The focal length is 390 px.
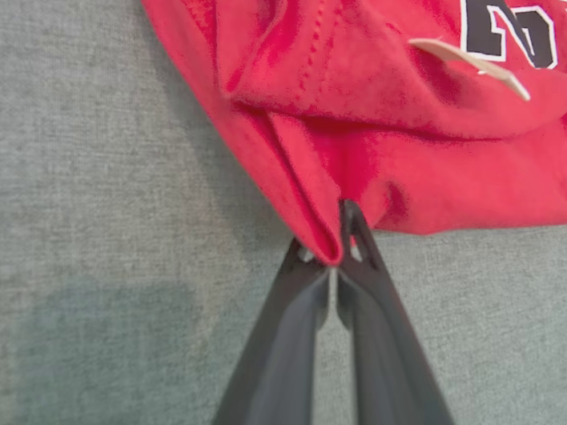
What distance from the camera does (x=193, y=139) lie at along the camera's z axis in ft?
0.39

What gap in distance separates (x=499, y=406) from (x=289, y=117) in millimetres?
148

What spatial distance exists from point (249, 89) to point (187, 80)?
0.078ft

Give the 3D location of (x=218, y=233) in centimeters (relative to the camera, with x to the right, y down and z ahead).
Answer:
(-1.9, 0.6, 11.9)

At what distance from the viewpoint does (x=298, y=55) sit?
0.349ft

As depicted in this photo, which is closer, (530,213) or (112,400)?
(112,400)

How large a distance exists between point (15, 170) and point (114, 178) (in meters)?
0.02

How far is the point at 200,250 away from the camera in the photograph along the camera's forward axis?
0.382ft

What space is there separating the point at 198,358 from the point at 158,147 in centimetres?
6.1

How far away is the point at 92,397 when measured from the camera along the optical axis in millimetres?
103

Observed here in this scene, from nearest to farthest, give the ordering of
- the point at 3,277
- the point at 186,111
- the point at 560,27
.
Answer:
the point at 3,277 → the point at 186,111 → the point at 560,27

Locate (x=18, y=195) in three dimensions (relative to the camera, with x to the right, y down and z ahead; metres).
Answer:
(-0.066, -0.004, 0.102)

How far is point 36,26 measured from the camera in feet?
0.35

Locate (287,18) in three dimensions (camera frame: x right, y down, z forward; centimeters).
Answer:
(0.1, -5.8, 11.2)

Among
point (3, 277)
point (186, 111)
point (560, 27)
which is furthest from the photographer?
point (560, 27)

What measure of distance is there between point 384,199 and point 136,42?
9.0 cm

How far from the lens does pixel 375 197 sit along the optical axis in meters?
0.12

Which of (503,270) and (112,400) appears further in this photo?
(503,270)

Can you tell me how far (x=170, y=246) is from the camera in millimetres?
114

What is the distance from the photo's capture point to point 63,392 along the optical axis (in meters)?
0.10

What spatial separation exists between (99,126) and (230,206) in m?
0.04

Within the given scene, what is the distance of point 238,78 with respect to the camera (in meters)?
0.11

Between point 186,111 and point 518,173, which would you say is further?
point 518,173
